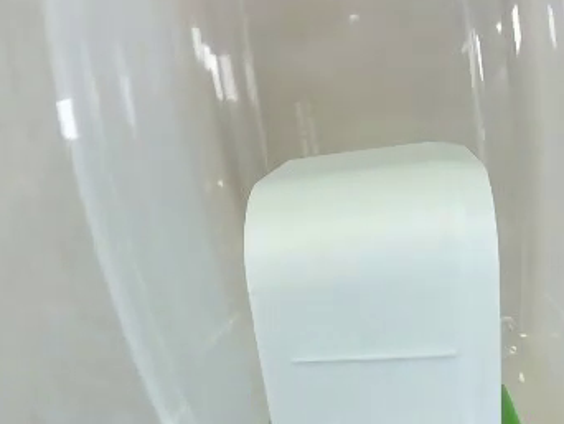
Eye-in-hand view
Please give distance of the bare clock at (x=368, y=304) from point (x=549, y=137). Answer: around 22.0 cm
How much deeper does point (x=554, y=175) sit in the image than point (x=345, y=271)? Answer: around 18.2 cm
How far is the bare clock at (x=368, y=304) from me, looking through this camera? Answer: around 10.6 cm
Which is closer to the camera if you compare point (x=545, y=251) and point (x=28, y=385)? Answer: point (x=545, y=251)
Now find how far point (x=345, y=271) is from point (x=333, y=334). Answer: around 1.3 cm
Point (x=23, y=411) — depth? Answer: around 46.6 cm
